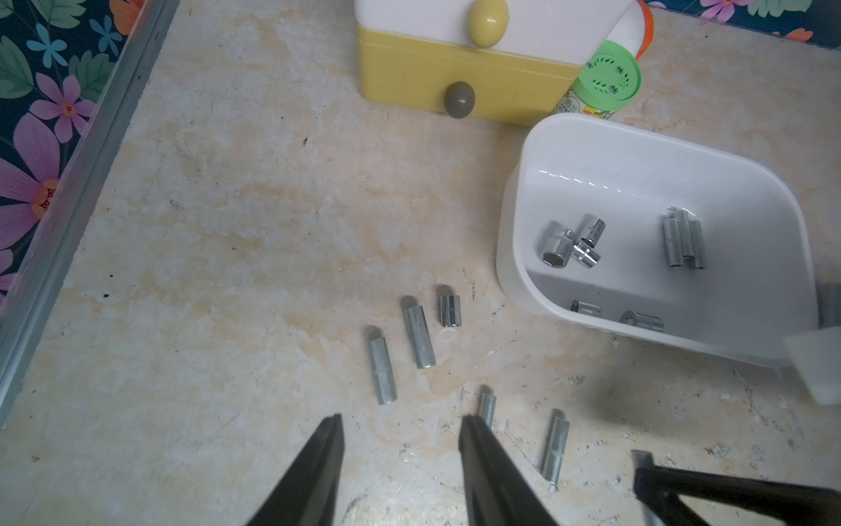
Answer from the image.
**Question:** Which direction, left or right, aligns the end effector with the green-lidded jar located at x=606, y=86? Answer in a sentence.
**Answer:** Relative to the gripper, the green-lidded jar located at x=606, y=86 is on the right.

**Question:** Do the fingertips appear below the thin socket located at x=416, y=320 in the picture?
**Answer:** Yes.

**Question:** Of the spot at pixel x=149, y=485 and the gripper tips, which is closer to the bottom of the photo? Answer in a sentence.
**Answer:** The spot at pixel x=149, y=485 is closer to the bottom edge than the gripper tips.

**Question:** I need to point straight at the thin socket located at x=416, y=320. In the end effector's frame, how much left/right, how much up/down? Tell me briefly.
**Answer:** It's 0.006 meters to the right and 0.064 meters down.

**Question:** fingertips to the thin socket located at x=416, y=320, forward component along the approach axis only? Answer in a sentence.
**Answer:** The fingertips would come level with the thin socket located at x=416, y=320 after a forward move of 0.139 meters.

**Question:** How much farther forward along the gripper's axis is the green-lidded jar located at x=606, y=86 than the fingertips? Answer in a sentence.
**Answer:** In the gripper's forward direction, the gap from the tips to the green-lidded jar located at x=606, y=86 measures 0.256 meters.

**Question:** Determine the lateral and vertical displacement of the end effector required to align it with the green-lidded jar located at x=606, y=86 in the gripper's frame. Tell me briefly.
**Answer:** It's 0.187 meters to the right and 0.103 meters up.

